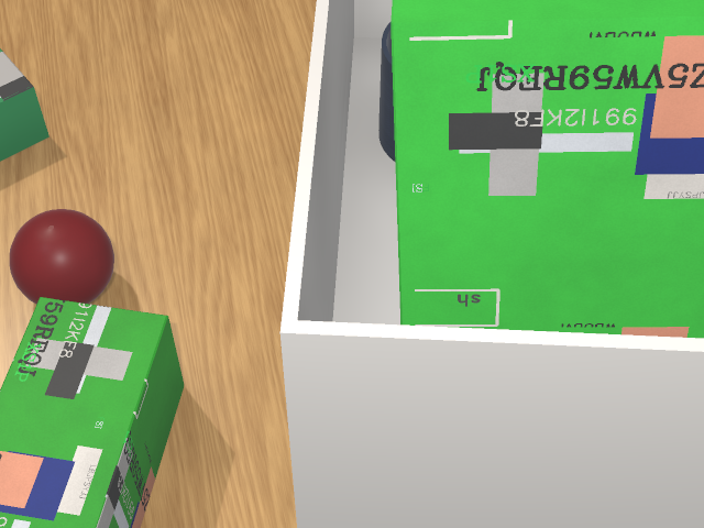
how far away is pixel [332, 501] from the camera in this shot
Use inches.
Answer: 17.3 inches
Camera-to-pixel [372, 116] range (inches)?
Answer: 27.9 inches
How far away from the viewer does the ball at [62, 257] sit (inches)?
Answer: 22.6 inches
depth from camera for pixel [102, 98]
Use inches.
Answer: 28.4 inches
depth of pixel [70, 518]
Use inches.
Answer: 18.4 inches
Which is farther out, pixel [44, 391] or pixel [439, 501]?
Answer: Pixel [44, 391]
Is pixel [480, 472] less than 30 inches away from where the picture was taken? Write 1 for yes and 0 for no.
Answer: 1
